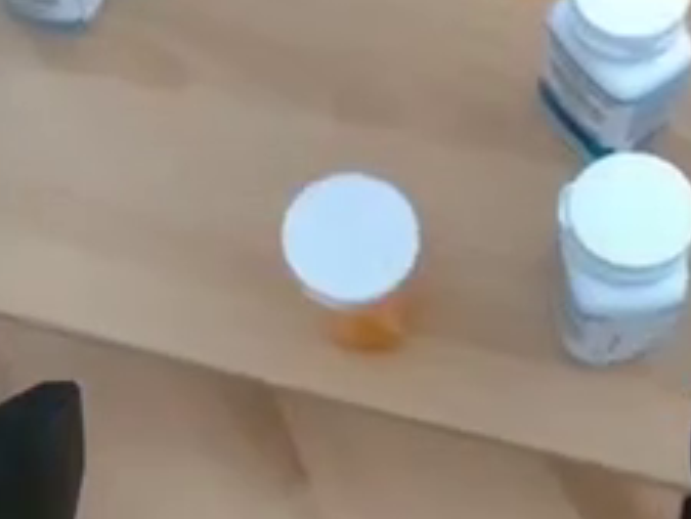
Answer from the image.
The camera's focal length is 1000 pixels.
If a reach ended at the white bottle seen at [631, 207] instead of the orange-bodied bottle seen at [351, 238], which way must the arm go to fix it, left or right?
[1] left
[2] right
1
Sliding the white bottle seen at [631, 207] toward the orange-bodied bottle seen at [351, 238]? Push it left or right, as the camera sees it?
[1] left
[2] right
1
